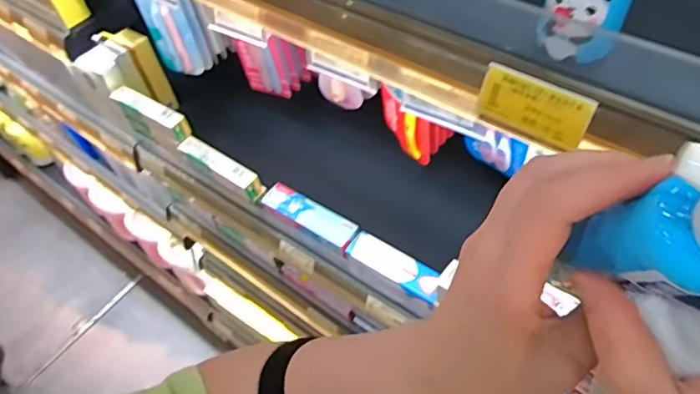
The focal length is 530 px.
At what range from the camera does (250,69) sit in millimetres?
857

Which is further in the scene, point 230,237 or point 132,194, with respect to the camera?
point 132,194

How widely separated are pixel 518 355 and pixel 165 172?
2.793 feet

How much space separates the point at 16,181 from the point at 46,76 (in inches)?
51.17

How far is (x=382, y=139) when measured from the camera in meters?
0.969

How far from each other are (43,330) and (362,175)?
1.449 m

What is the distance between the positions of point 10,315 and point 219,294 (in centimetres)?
98.6

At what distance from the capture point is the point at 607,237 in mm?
208

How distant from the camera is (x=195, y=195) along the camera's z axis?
0.974 meters

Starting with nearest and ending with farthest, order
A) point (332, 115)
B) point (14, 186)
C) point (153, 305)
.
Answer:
point (332, 115)
point (153, 305)
point (14, 186)

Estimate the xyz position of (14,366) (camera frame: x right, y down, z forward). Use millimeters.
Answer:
(-1106, 558, 1764)

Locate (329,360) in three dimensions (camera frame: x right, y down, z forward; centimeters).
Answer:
(-1.2, 9.6, 31.3)

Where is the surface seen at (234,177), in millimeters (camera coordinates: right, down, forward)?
(-172, -29, 794)

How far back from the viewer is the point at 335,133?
3.178ft

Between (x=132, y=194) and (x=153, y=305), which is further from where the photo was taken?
(x=153, y=305)

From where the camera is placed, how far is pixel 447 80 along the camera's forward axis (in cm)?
41.8

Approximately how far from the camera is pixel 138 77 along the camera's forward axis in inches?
37.47

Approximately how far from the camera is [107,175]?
136.5cm

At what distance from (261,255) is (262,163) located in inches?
6.68

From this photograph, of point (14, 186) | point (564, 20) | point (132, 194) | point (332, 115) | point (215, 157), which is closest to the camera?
point (564, 20)

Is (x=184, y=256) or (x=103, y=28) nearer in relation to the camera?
(x=103, y=28)

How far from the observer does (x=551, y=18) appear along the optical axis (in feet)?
0.967

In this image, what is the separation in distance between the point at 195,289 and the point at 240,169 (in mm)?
741
